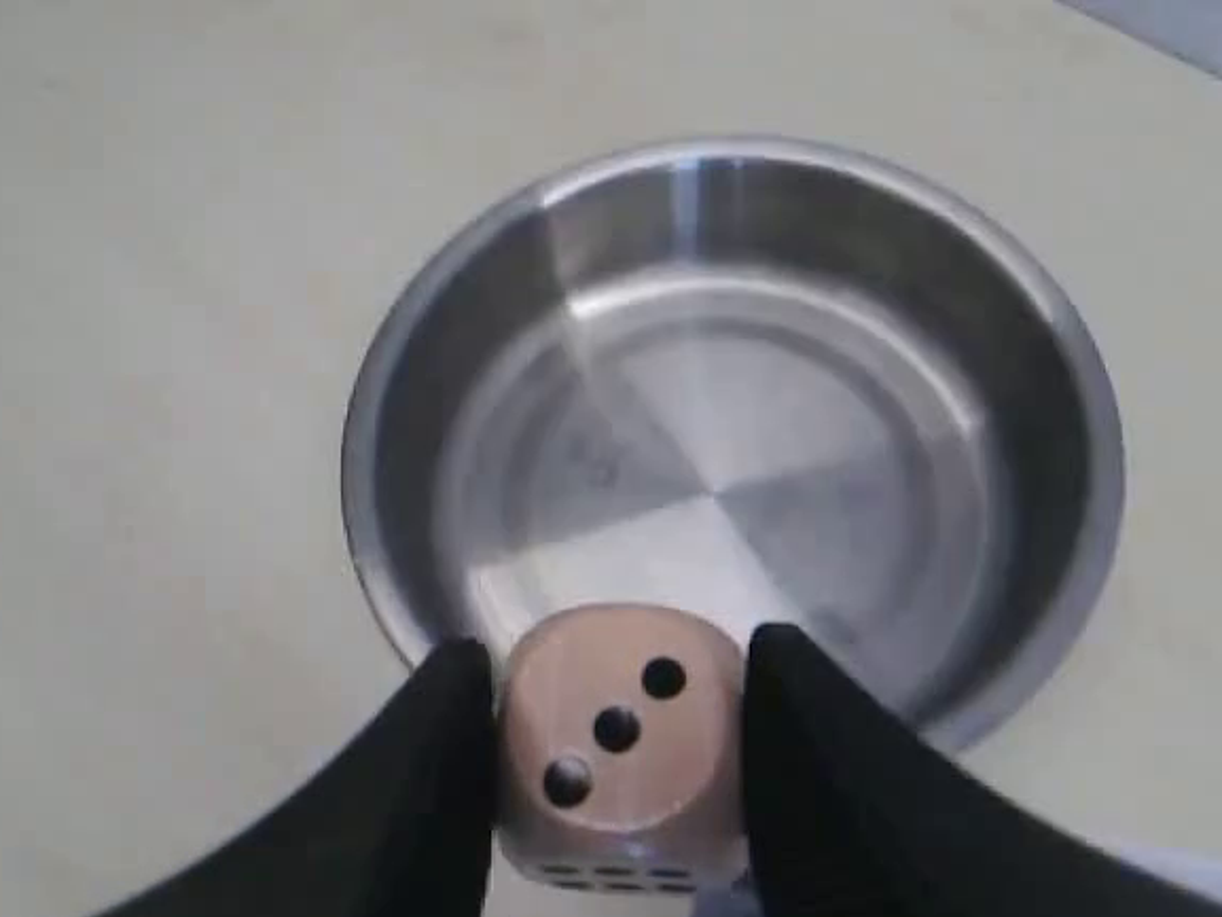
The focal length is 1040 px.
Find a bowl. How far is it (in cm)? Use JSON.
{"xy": [740, 382], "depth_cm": 30.2}
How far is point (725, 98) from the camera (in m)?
0.354
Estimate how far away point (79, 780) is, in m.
0.272
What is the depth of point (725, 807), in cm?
7.7
